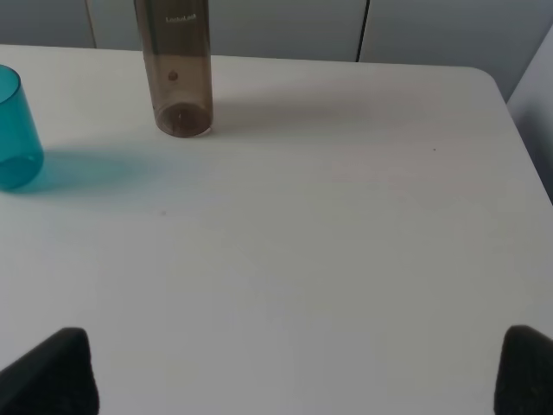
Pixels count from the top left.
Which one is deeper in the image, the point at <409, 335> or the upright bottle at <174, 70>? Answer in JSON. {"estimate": "upright bottle at <174, 70>"}
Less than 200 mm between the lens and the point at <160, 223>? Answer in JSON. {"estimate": false}
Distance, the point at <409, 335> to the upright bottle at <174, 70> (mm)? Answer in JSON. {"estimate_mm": 279}
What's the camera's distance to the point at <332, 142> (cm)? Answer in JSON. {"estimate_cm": 51.4}
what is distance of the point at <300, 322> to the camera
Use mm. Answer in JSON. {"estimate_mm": 372}
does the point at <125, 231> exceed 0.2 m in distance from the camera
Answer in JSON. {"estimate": true}
